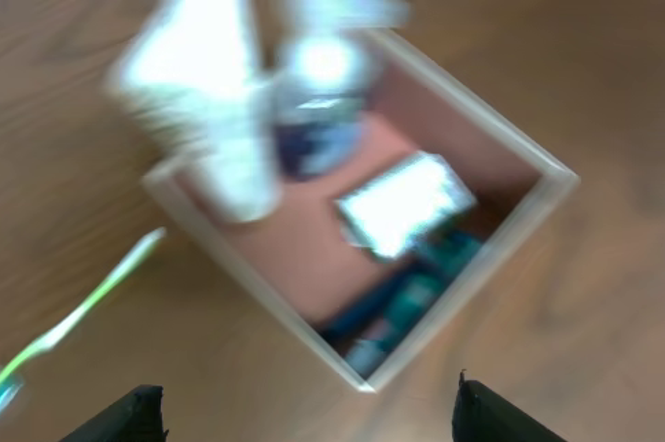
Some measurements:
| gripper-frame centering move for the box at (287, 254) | left by 0.9 cm and down by 9.2 cm |
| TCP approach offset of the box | 25.3 cm |
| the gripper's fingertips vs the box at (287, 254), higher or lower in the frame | lower |
